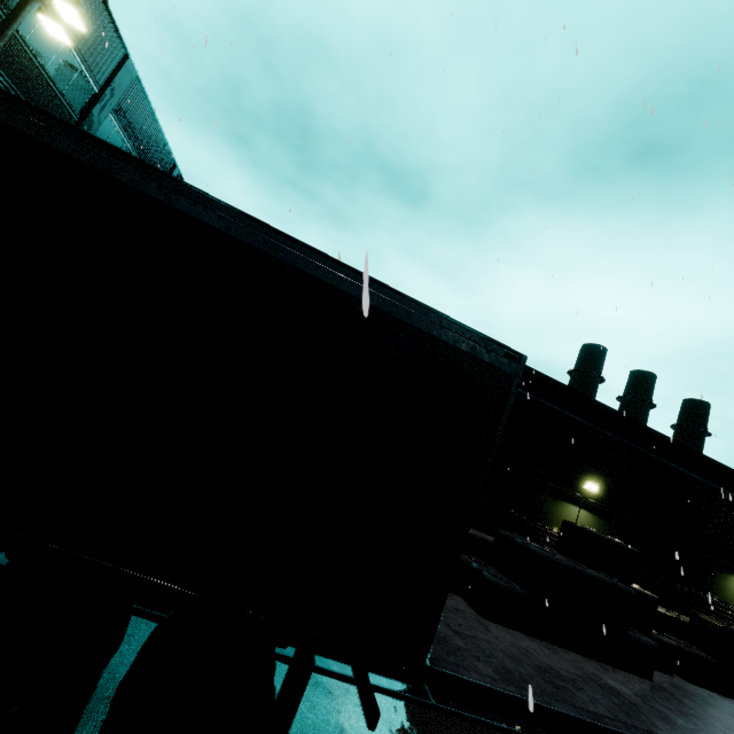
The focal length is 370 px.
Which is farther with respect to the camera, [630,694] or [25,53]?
[25,53]

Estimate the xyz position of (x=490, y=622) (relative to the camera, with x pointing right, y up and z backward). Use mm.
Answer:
(2777, -5747, -8266)

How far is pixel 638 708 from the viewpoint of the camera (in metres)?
6.97

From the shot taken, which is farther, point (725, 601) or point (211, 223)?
point (725, 601)

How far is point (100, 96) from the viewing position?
1697cm

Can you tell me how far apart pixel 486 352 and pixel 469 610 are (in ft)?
25.6

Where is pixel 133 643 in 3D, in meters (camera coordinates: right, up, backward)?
(-2.38, -2.83, -3.74)

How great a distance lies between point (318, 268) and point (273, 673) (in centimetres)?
318

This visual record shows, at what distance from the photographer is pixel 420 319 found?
3.22m

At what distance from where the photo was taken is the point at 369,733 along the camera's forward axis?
3.90 meters

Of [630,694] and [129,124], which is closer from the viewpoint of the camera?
[630,694]

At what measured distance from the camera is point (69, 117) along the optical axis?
1616cm

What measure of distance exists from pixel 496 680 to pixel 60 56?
24.2 m

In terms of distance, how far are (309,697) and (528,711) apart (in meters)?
3.61

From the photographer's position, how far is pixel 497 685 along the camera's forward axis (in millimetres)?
5465

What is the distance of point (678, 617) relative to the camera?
12.1m

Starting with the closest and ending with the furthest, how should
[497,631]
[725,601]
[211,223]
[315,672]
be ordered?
[211,223] < [315,672] < [497,631] < [725,601]

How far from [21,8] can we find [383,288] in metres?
13.7

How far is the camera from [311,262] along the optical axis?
10.1 feet

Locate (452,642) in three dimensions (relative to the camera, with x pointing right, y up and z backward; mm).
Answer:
(1474, -4759, -6332)

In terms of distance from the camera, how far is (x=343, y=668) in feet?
15.4

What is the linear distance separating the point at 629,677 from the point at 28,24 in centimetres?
2713

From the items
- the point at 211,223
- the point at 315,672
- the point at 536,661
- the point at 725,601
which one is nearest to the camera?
the point at 211,223
